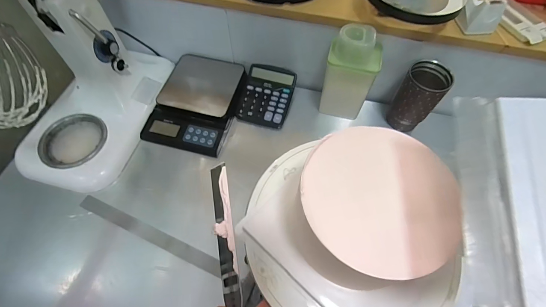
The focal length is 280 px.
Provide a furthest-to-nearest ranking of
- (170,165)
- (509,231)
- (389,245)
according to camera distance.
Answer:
(170,165) → (389,245) → (509,231)

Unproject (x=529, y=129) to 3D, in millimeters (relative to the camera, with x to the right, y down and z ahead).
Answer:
(190, -18, 211)

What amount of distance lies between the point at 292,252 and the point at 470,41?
0.504 meters

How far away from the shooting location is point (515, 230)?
0.194m

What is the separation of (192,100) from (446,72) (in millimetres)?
531

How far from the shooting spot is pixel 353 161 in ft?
1.020

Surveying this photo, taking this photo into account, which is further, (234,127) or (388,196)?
(234,127)

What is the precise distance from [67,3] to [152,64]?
249 millimetres

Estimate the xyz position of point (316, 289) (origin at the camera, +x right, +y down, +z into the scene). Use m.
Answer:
(0.054, 0.171, 0.356)

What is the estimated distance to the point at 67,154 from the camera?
60.6 centimetres

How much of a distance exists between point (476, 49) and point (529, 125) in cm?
41.4

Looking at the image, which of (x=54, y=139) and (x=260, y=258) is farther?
(x=54, y=139)

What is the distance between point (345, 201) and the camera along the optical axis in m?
0.292

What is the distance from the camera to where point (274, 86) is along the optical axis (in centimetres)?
68.4

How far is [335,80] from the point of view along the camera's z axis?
0.585m

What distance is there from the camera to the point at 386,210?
0.930 feet

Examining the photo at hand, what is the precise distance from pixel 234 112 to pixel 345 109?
256mm

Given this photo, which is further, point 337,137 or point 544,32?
point 544,32

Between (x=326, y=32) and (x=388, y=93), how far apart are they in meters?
0.221

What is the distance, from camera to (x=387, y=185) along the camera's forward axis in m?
0.295

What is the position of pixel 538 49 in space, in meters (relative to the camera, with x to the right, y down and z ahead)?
(0.472, -0.185, 0.504)

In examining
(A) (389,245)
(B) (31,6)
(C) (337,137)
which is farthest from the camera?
(B) (31,6)

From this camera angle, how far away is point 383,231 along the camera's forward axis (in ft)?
0.896
